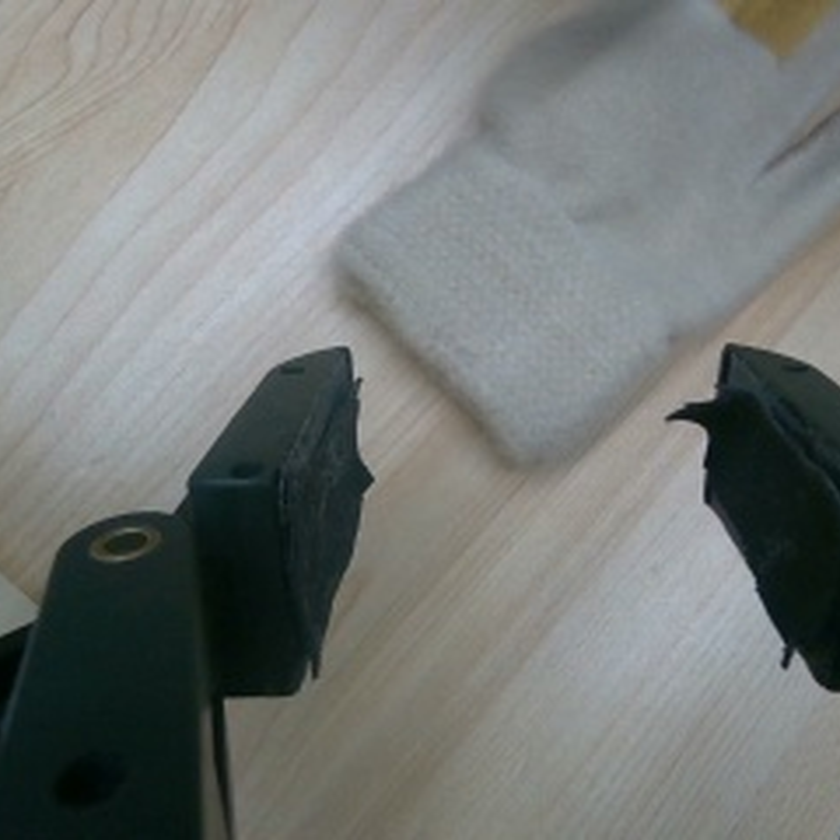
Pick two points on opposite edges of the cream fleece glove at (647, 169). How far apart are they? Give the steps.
Physical size ≈ 9.6 cm
Opposite edges: (533, 42), (756, 289)
Apparent size = √((756 - 533)² + (289 - 42)²) = 333 px
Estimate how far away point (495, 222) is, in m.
0.184
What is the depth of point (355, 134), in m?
0.207
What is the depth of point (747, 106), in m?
0.211
